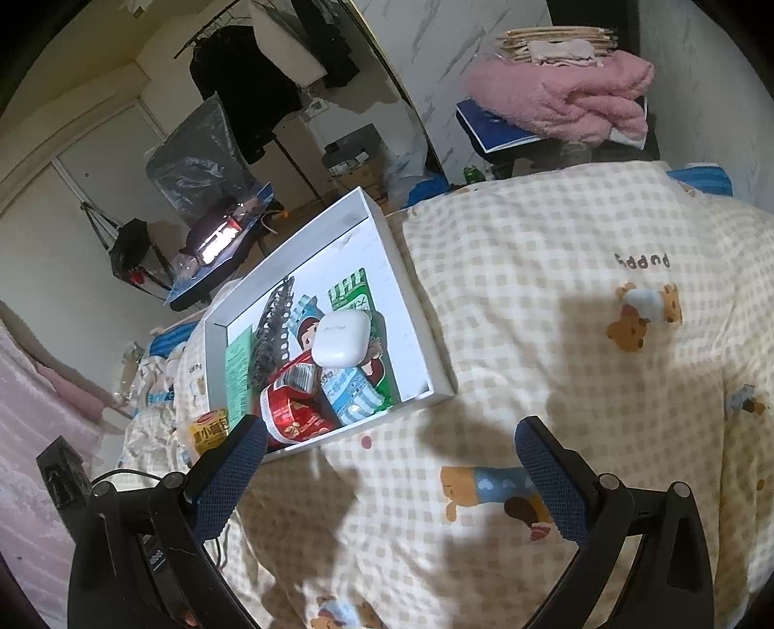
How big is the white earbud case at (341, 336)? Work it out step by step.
Physical size ≈ 4.5 cm
Edge pixels: (341, 309), (341, 368)
Size in the image = 368 - 309 = 59 px
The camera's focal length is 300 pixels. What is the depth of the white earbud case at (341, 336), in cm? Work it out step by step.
Distance from the camera = focal length * physical size / size in the image = 300 * 4.5 / 59 = 22.9 cm
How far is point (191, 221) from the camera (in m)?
1.003
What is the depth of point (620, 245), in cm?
16.4
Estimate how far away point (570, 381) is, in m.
0.163
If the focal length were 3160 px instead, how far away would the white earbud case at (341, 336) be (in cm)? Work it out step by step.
Distance from the camera = focal length * physical size / size in the image = 3160 * 4.5 / 59 = 241.0 cm
